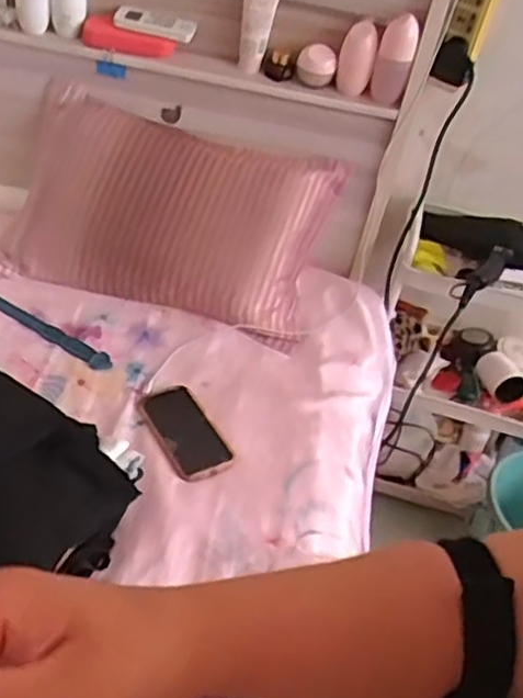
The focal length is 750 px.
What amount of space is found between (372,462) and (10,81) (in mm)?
880

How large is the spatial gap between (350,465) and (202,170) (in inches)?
21.03

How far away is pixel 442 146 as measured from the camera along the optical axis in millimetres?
1442

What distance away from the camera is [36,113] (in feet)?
4.228

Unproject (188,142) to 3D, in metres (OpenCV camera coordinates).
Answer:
(-0.125, -0.353, 1.270)

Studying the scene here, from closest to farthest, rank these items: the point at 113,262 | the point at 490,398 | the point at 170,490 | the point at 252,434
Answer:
the point at 170,490 → the point at 252,434 → the point at 113,262 → the point at 490,398

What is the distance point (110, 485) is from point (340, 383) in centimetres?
47.4

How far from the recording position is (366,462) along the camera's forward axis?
1143 millimetres

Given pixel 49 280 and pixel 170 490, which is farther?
pixel 49 280

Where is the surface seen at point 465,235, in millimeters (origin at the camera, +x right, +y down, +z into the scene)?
(377, -212, 1427)

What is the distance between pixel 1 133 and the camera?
1.326 metres

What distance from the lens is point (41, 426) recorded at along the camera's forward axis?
902 mm

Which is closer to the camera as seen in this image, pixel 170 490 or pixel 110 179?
pixel 170 490

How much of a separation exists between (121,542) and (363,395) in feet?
1.514

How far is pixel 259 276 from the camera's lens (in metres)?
1.266

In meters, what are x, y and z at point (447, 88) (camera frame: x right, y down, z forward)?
(0.324, -0.455, 1.327)

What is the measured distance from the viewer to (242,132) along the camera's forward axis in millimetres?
1344

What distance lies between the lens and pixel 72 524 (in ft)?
2.864

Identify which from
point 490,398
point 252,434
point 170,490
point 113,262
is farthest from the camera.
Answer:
point 490,398

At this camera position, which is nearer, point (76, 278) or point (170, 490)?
point (170, 490)

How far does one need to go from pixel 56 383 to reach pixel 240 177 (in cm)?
44.7

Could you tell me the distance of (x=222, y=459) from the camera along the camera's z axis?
1048mm

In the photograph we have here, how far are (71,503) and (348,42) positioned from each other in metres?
0.827
